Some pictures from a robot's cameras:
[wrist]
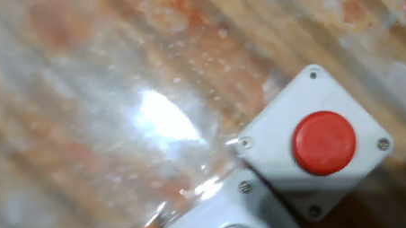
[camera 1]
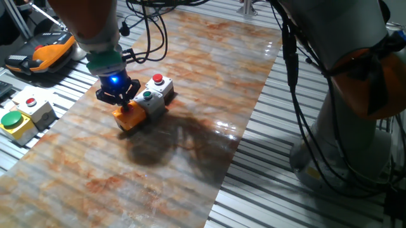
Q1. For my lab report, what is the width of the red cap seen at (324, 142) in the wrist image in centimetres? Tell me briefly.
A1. About 3.4 centimetres, judging by the image.

